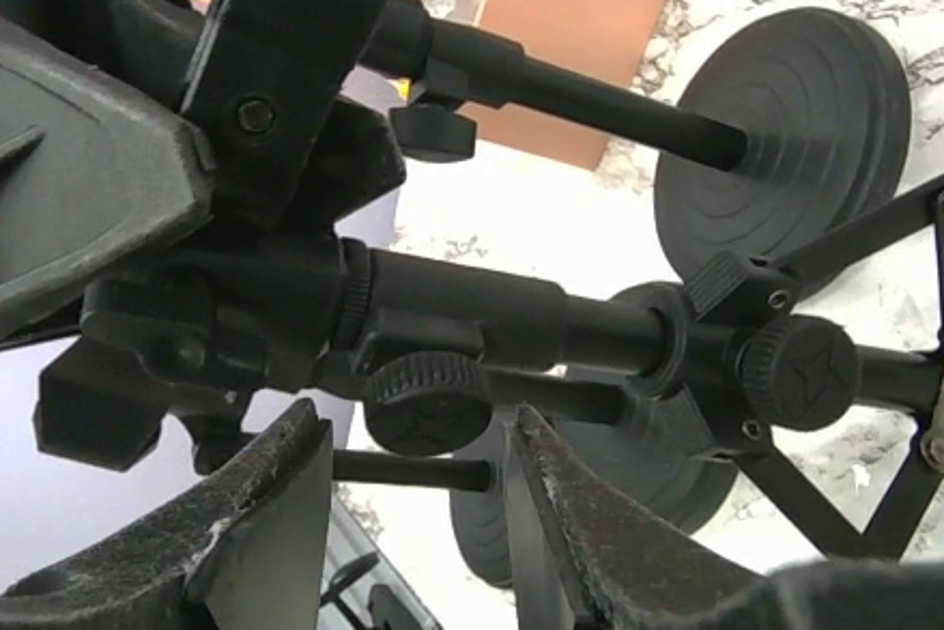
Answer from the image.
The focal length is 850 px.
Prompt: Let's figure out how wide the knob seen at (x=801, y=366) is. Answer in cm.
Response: 2.5 cm

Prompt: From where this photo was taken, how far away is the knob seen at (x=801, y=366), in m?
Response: 0.165 m

